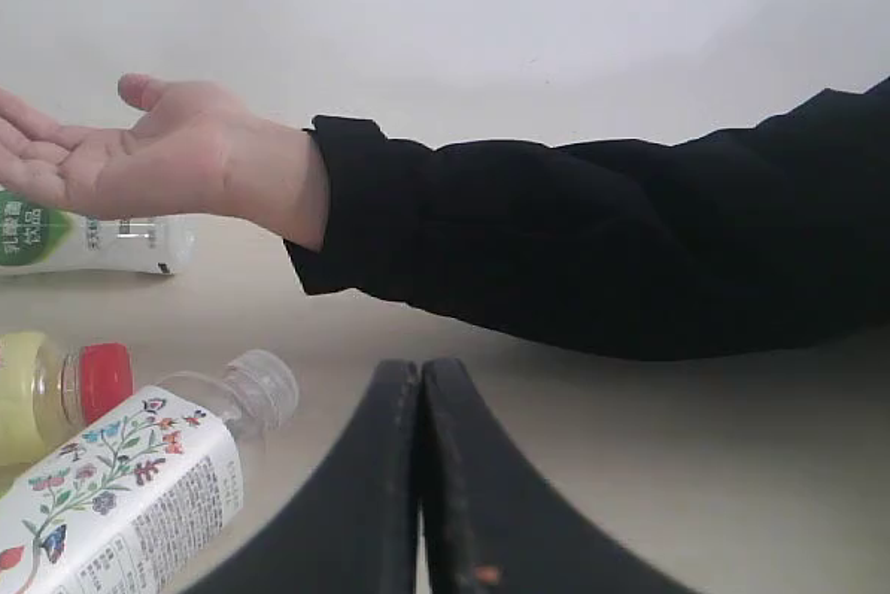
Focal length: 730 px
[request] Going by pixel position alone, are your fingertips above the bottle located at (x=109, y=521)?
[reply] Yes.
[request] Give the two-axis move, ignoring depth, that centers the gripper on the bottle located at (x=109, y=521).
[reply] Translate 10.2 centimeters left and 11.1 centimeters down.
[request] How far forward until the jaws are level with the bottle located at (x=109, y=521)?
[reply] Around 9.7 centimeters forward.
